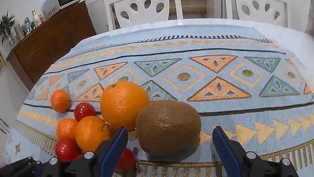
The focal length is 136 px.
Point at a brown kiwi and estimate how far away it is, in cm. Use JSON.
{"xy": [168, 125], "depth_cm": 10.1}
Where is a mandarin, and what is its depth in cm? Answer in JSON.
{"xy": [92, 133], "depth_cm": 11.6}
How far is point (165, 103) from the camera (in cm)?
11.2
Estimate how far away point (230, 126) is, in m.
0.138
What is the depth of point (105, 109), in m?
0.129
